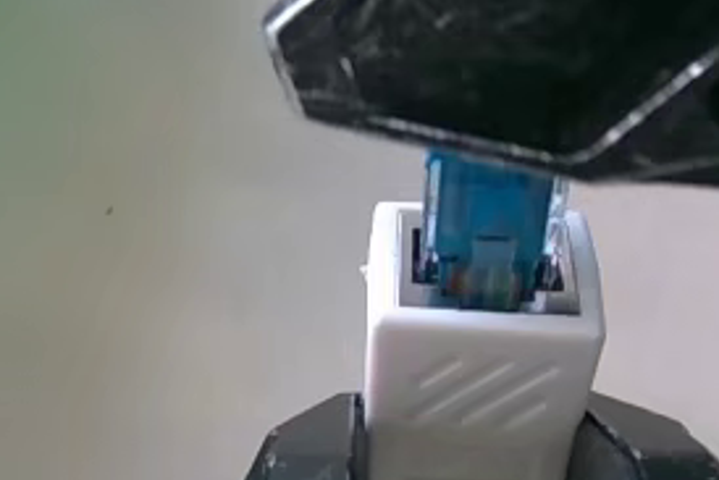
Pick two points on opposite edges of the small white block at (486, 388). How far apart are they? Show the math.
Real size ≈ 1.9 cm
Opposite edges: (366, 384), (589, 393)
Size in pixels = √((589 − 366)² + (393 − 384)²) = 223 px
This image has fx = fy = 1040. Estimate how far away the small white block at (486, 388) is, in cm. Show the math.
Distance = focal length × real size ÷ size in pixels = 1040 × 1.9 ÷ 223 = 8.9 cm
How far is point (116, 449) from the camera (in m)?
0.118
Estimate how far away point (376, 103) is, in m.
0.064
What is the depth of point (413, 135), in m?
0.065
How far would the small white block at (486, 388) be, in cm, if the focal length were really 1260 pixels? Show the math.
Distance = focal length × real size ÷ size in pixels = 1260 × 1.9 ÷ 223 = 10.7 cm
